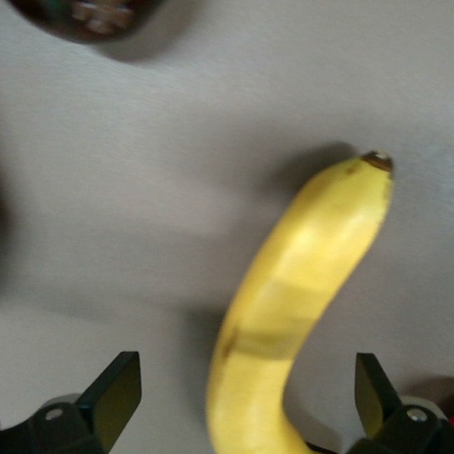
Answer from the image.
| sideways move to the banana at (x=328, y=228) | 3 cm to the right |
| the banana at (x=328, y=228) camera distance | 15 cm |
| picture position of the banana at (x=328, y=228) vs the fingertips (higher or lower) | higher |
